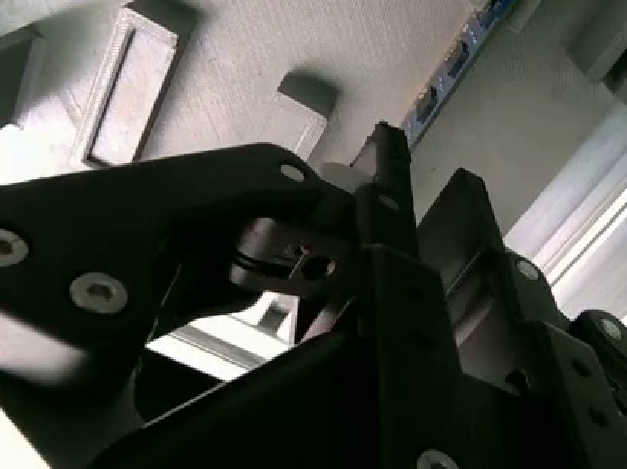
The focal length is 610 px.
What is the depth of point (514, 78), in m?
0.180
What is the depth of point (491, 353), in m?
0.109
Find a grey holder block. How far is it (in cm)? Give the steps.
Location: (153, 28)
Endpoints: (100, 72), (164, 99)
Size in pixels = √((164 − 100)² + (99 − 72)²) = 69 px
Physical size ≈ 1.9 cm
Distance = focal length × physical size / size in pixels = 610 × 1.9 / 69 = 16.8 cm
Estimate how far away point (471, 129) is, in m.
0.189
